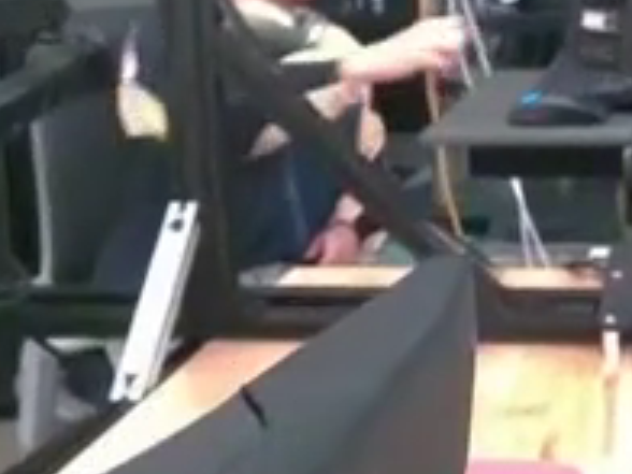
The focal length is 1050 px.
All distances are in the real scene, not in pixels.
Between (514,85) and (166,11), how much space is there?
846 mm

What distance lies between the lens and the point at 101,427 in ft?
2.392

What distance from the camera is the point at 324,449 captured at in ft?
0.231

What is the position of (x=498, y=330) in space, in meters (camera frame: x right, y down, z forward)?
(0.138, 0.071, 0.796)

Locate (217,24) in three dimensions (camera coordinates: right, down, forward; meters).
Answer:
(-0.067, -0.155, 0.790)

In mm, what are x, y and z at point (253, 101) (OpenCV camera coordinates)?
(-43, -102, 814)

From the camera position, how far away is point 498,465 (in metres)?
0.470

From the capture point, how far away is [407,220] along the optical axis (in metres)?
0.795

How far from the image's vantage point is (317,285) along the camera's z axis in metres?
0.912

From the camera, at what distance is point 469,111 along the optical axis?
1.424 meters

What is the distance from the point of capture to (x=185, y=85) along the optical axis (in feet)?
2.630

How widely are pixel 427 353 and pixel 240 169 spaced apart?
2.532ft

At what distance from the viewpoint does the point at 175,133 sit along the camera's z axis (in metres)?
0.819

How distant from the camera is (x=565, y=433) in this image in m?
0.639
